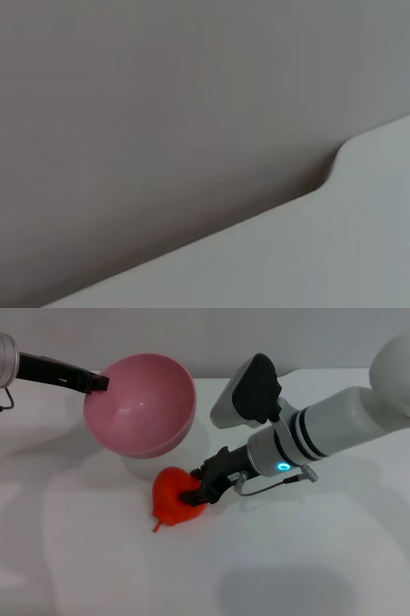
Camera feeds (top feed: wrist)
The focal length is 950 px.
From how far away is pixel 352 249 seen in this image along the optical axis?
1.686 ft

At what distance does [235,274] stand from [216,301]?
0.072ft

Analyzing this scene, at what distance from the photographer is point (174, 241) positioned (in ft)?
1.733

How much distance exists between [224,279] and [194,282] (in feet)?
0.052

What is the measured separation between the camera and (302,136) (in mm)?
548

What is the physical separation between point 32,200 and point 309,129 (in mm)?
190

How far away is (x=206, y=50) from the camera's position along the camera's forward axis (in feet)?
1.407

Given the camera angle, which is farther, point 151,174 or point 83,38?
point 151,174

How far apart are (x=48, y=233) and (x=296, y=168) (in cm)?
18.2

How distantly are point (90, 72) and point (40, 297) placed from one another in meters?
0.144

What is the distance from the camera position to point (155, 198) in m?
0.486

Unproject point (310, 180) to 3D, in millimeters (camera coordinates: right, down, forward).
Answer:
(63, 16, 590)

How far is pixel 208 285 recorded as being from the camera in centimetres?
47.0

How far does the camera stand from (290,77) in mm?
495

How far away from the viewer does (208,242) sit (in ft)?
1.626

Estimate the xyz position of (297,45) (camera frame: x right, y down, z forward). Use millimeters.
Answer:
(45, -53, 479)

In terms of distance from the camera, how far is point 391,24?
0.528 metres

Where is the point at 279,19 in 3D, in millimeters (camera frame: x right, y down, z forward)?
(34, -62, 452)

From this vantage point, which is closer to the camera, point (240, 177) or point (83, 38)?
point (83, 38)
